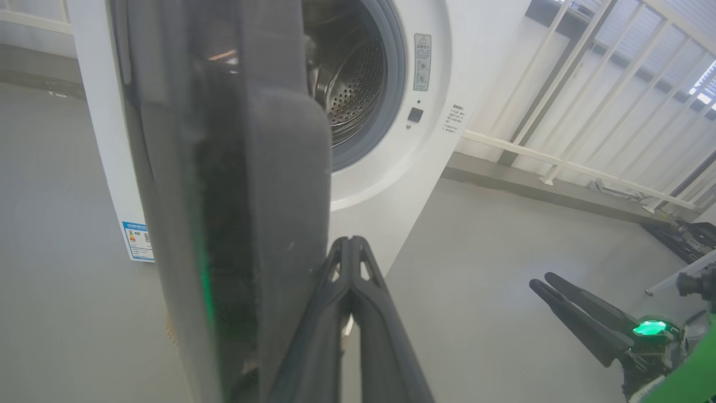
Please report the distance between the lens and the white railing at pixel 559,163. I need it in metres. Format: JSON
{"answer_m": 1.53}
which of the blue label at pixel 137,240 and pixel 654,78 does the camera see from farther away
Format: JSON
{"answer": "pixel 654,78"}
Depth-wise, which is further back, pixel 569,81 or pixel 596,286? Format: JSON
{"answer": "pixel 569,81"}
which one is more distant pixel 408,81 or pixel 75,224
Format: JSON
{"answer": "pixel 75,224"}
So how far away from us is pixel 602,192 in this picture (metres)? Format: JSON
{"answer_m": 1.69}
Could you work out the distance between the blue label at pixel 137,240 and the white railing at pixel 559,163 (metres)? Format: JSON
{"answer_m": 1.87}
